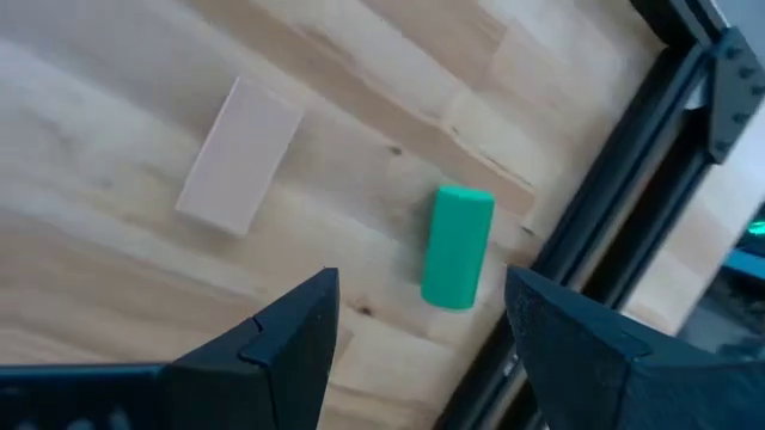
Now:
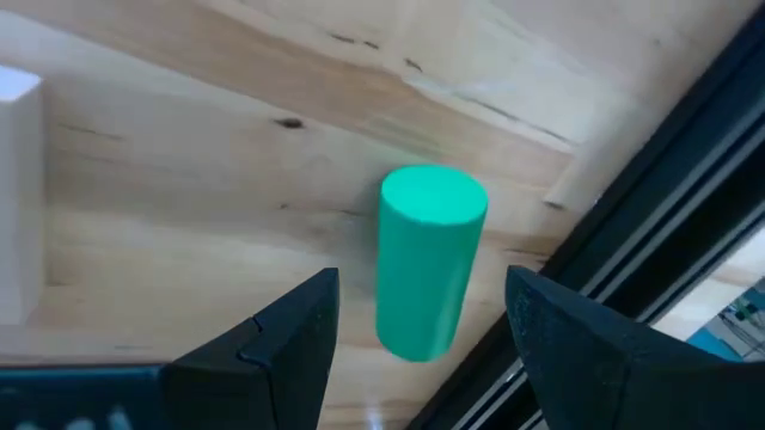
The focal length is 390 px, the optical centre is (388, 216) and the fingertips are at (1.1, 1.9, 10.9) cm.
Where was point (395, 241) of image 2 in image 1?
[443, 217]
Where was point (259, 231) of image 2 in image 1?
[363, 214]
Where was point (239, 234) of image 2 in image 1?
[353, 213]
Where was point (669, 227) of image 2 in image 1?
[593, 256]
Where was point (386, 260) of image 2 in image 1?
[435, 241]
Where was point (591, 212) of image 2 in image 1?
[549, 239]
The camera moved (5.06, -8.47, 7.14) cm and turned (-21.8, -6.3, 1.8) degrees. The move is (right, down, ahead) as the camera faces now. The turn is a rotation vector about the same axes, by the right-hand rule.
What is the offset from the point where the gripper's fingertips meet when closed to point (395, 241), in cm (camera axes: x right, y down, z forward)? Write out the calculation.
In image 1: (443, 217)
Lens distortion: small
Without the rotation = (443, 217) rotated by (21.8, 6.3, -1.8) degrees = (492, 56)
Shift in y = 56 − 241 = -185 px
Pixels from centre = 56 − 216 = -160 px
Depth = (focal length × move down − pixels from centre × move ahead) ÷ shift = (390 × (-8.47) − (-160) × 7.14) ÷ (-185) = (-3303.3 − (-1142.4)) ÷ (-185) = -2160.9 ÷ (-185) = 11.7 cm
Right of the camera = (x − centre x) × depth ÷ focal length = (395 − 388) × 11.7 ÷ 390 = 0.2 cm
Down from the camera = (y − centre y) × depth ÷ focal length = (241 − 216) × 11.7 ÷ 390 = 0.8 cm
From the fingertips = (right, down, depth) − fingertips = (0.2, 0.8, 11.7) − (1.1, 1.9, 10.9) = (-0.9, -1.1, 0.8) cm
Between the fingers? maybe
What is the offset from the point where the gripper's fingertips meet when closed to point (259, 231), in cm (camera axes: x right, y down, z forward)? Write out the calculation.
In image 1: (363, 214)
Lens distortion: small
Without the rotation = (363, 214) rotated by (21.8, 6.3, -1.8) degrees = (404, 58)
Shift in y = 58 − 231 = -173 px
Pixels from centre = 58 − 216 = -158 px
Depth = (focal length × move down − pixels from centre × move ahead) ÷ shift = (390 × (-8.47) − (-158) × 7.14) ÷ (-173) = (-3303.3 − (-1128.12)) ÷ (-173) = -2175.18 ÷ (-173) = 12.6 cm
Right of the camera = (x − centre x) × depth ÷ focal length = (259 − 388) × 12.6 ÷ 390 = -4.2 cm
Down from the camera = (y − centre y) × depth ÷ focal length = (231 − 216) × 12.6 ÷ 390 = 0.5 cm
From the fingertips = (right, down, depth) − fingertips = (-4.2, 0.5, 12.6) − (1.1, 1.9, 10.9) = (-5.3, -1.4, 1.7) cm
Between the fingers? no
